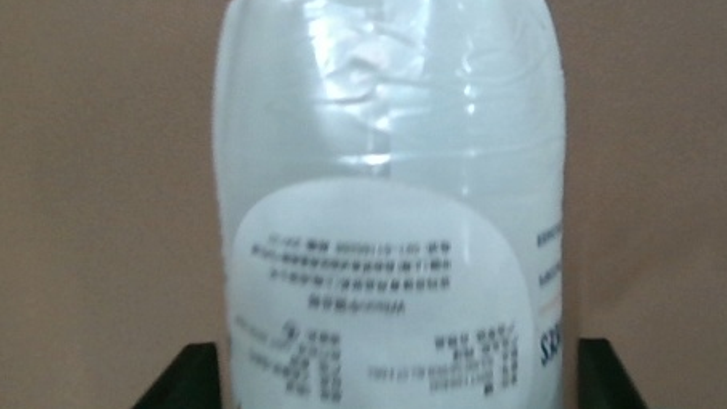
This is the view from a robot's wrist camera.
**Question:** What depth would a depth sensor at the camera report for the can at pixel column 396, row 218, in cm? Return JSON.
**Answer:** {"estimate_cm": 11.5}

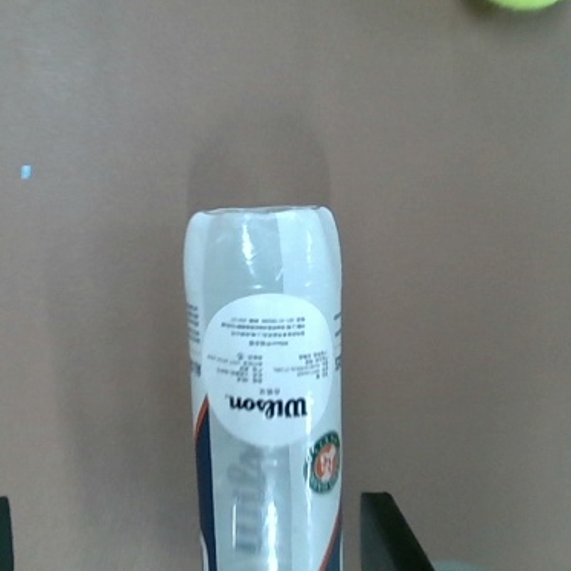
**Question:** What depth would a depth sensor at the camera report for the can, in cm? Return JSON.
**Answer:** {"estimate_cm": 26.7}

